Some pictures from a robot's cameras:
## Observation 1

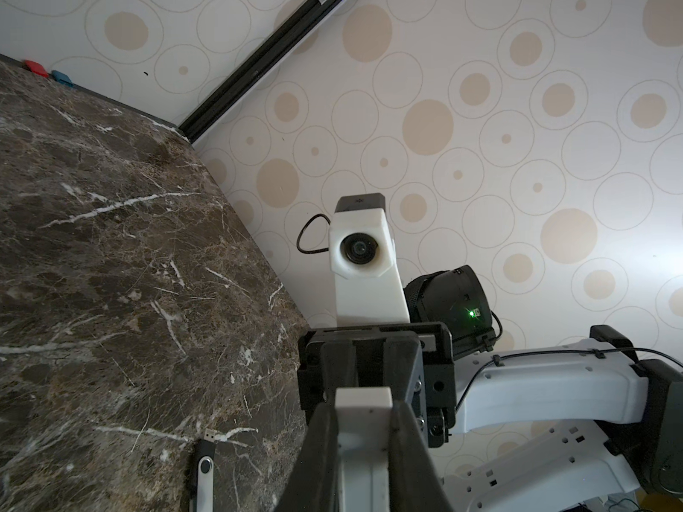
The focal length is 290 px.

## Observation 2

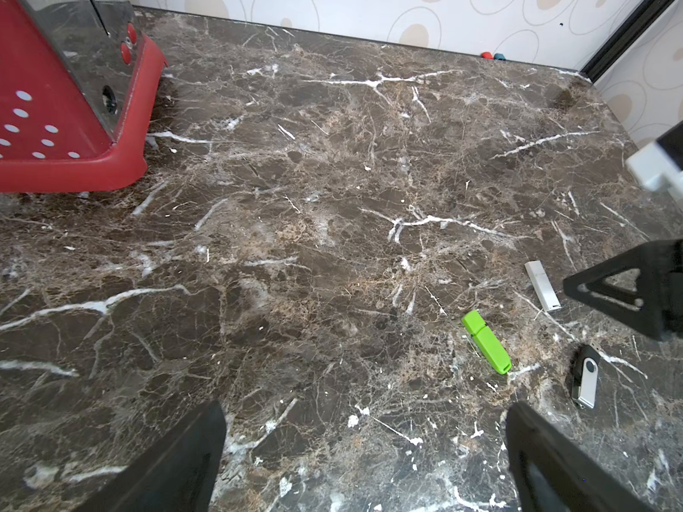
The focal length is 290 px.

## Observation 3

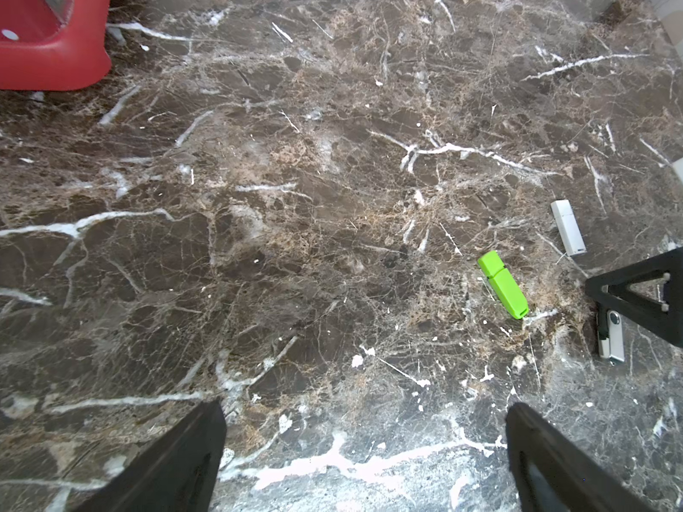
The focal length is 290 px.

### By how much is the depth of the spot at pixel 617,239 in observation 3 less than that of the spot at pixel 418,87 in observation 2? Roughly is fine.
13 cm

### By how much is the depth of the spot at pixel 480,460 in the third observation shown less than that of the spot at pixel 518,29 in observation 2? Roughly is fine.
30 cm

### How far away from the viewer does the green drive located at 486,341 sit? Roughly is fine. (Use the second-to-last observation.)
about 27 cm

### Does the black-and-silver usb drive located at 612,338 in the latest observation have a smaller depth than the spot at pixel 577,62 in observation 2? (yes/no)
yes

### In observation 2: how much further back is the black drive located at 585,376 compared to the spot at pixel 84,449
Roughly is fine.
about 7 cm

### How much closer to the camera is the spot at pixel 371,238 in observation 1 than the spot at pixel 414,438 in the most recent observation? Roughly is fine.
5 cm

